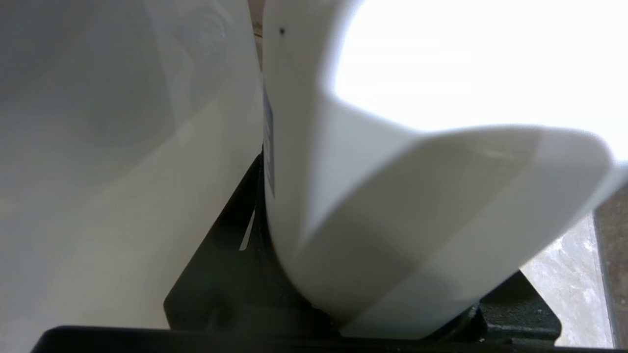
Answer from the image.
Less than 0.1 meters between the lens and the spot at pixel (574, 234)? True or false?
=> False
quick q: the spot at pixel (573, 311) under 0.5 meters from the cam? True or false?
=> True
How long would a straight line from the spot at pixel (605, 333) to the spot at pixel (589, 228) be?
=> 0.105 meters
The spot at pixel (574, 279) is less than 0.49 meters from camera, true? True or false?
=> True
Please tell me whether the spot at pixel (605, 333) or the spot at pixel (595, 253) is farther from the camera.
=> The spot at pixel (595, 253)
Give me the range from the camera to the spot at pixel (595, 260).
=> 0.301 meters
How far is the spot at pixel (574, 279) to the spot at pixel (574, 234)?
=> 0.051 meters
